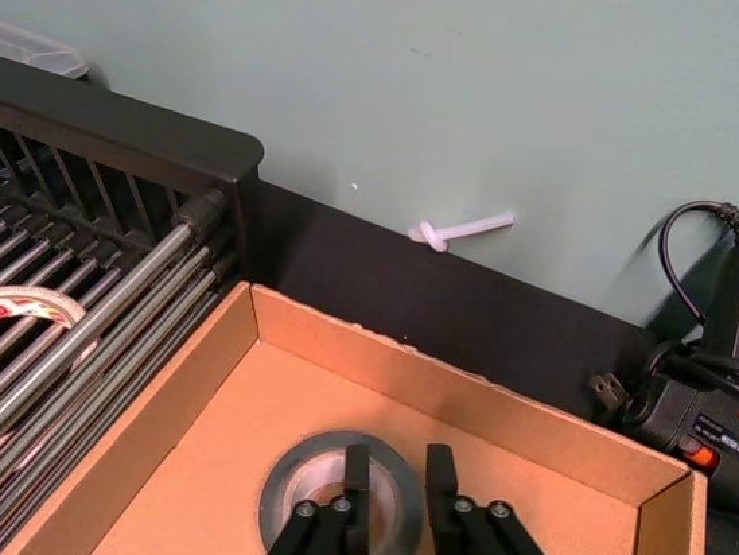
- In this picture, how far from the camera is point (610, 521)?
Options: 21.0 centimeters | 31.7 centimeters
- 21.0 centimeters
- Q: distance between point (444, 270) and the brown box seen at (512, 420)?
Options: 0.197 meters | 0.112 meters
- 0.112 meters
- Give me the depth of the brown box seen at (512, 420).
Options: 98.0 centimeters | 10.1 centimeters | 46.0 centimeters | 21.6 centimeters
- 21.6 centimeters
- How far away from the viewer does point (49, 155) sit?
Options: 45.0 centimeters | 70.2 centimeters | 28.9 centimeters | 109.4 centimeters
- 28.9 centimeters
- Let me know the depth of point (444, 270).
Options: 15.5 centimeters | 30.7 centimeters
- 30.7 centimeters
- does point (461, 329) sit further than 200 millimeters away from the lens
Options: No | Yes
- Yes
